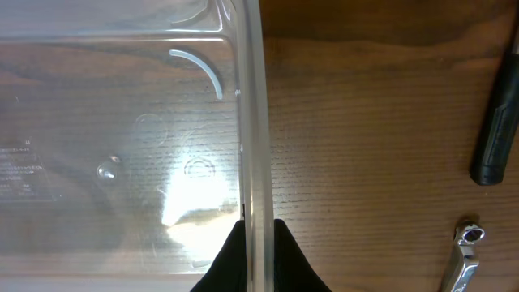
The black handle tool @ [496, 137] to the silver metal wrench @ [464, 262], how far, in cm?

9.7cm.

